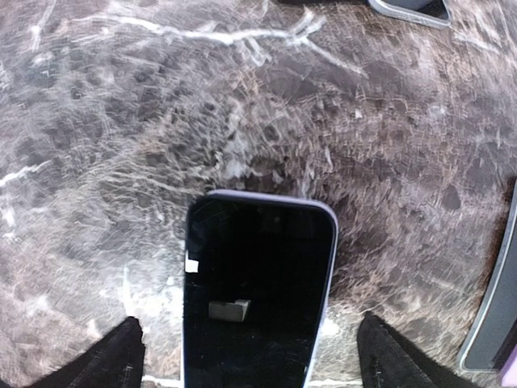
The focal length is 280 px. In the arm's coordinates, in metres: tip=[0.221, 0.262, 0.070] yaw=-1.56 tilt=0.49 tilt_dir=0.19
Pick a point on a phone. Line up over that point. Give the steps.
Phone: at (261, 250)
Spot straight below the gripper: (259, 300)
Error right in the image: about 0.001 m
Error up in the image: about 0.026 m
Image right, in the arm's axes = (cos(yaw), sin(yaw)) = (cos(-1.56), sin(-1.56)) = (0.011, -1.000)
Image up, in the arm's axes = (-sin(yaw), cos(yaw)) = (1.000, 0.011)
Move = error right * image right + error up * image up = 0.001 * (0.011, -1.000) + 0.026 * (1.000, 0.011) = (0.026, -0.001) m
Target = tip + move = (0.221, 0.262) + (0.026, -0.001) = (0.247, 0.261) m
Distance to move = sqrt(0.026^2 + (-0.001)^2) = 0.026 m
Lined up before the move (within 0.02 m)? 0.026 >= 0.02, so no
